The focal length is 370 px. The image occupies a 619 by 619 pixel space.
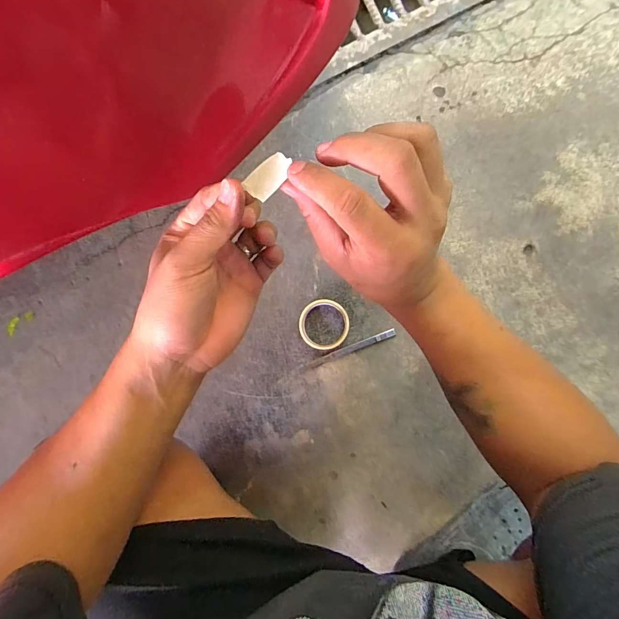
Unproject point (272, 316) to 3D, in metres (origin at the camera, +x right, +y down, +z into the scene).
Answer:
(-0.072, 0.015, 0.709)

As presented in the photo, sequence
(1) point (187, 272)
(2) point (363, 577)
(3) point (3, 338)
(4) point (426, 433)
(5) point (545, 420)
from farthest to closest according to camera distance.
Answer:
1. (3) point (3, 338)
2. (4) point (426, 433)
3. (2) point (363, 577)
4. (5) point (545, 420)
5. (1) point (187, 272)

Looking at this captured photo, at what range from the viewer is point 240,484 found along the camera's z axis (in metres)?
0.697

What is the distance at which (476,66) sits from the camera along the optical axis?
71.7 centimetres

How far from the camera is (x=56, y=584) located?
0.783 feet

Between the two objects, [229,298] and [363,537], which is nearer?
[229,298]

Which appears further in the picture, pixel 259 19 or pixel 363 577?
pixel 363 577

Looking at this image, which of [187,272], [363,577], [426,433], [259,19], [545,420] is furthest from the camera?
[426,433]

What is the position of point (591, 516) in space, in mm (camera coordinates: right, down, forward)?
(189, 139, 248)

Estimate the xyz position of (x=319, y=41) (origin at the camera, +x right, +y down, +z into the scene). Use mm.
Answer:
(8, -210, 293)

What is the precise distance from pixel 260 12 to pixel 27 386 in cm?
83.4

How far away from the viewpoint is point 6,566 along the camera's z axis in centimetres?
23.4

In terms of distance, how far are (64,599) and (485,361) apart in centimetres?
34.1

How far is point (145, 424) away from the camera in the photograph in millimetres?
264

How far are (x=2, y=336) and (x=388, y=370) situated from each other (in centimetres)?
82.1

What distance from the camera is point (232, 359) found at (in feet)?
2.315

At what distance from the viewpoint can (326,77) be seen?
0.771 metres

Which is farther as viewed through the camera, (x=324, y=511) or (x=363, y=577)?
(x=324, y=511)

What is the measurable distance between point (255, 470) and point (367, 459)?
0.689ft

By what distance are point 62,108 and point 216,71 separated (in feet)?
0.357

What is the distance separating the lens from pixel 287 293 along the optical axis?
27.96 inches

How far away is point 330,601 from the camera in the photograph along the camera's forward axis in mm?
323

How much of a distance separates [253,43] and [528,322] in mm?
610
